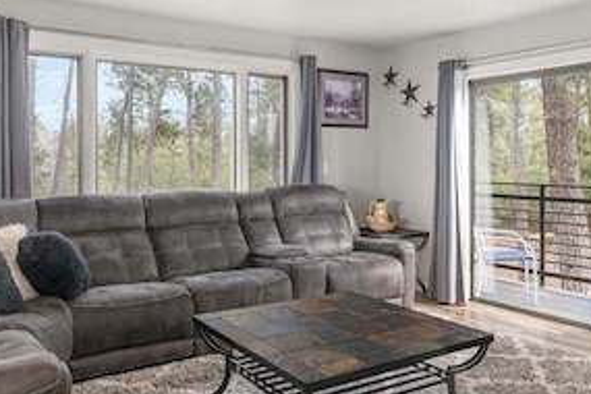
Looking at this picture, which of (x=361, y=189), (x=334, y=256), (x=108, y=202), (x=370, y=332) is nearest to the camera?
(x=370, y=332)

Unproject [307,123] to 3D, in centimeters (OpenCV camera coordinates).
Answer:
(11, -67, 525)

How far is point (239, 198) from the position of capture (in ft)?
15.5

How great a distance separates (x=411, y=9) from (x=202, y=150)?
6.65 feet

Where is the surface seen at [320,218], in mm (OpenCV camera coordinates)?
(213, 179, 5044)

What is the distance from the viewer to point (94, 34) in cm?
430

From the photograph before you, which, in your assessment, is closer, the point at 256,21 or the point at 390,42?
the point at 256,21

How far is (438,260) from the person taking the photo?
207 inches

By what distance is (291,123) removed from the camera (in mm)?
5323

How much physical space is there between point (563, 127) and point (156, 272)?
3.38 m

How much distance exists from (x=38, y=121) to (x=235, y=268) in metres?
1.78

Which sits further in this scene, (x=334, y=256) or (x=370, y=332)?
(x=334, y=256)

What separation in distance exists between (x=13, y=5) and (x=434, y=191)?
3.78 meters

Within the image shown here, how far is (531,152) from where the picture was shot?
5058 mm

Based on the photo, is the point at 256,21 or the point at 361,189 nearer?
the point at 256,21

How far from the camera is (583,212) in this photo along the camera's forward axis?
4775 mm

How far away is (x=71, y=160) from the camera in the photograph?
4.32m

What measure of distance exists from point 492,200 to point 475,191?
0.17m

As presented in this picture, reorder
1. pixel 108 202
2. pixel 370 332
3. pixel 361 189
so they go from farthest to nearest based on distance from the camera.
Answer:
pixel 361 189 > pixel 108 202 > pixel 370 332

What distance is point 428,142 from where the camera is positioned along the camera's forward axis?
550 centimetres

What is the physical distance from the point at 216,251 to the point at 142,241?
1.86 feet

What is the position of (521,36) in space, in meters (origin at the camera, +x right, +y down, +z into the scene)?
(1.81, -1.30, 4.68)

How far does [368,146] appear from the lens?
5.96 meters
